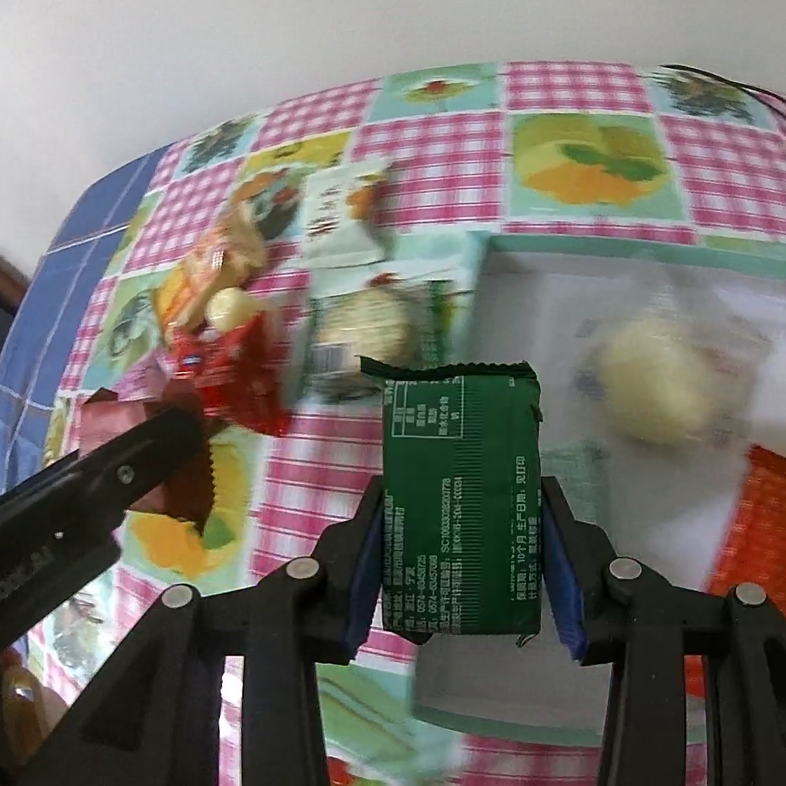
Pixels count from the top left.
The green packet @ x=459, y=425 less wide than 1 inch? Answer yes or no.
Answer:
No.
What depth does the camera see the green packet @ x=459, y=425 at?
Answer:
0.11 metres.
